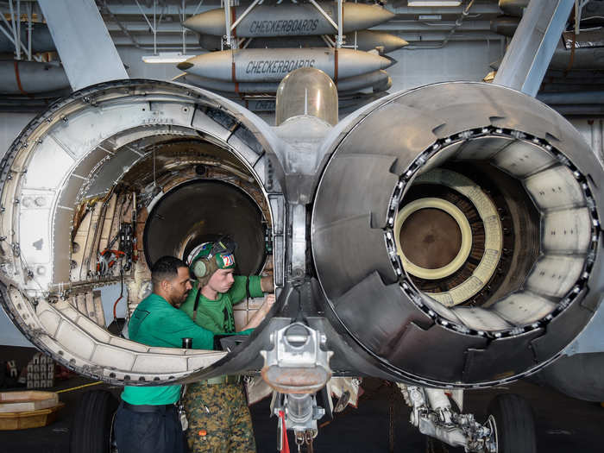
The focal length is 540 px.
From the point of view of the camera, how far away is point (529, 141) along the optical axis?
1.83 meters

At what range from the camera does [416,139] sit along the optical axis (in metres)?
1.85

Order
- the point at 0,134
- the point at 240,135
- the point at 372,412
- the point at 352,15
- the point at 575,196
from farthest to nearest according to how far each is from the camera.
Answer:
the point at 0,134
the point at 352,15
the point at 372,412
the point at 240,135
the point at 575,196

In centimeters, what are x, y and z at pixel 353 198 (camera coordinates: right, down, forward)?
(18, -10, 189)

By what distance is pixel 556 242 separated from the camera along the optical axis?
6.40ft

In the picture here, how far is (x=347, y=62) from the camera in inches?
324

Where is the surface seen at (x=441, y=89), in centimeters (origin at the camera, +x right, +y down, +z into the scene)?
(54, -53, 208)

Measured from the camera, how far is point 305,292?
2.11m

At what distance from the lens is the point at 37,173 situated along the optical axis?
2.79m

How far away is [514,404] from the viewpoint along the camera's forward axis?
3850mm

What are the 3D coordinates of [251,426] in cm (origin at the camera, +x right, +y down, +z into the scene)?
(-36, 144, 387)

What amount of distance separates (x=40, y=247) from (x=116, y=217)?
1.15 meters

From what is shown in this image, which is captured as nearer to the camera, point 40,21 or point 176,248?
point 176,248

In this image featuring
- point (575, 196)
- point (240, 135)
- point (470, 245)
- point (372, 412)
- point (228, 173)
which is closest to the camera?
point (575, 196)

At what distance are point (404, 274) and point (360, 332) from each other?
0.97 feet

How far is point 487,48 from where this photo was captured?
10750mm

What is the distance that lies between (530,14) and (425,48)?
8145mm

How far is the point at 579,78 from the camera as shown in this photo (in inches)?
349

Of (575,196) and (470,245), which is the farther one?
(470,245)

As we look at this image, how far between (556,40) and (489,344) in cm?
217

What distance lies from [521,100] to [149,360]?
2.05 m

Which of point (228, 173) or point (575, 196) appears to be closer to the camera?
point (575, 196)

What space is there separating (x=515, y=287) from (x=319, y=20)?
7.36 m
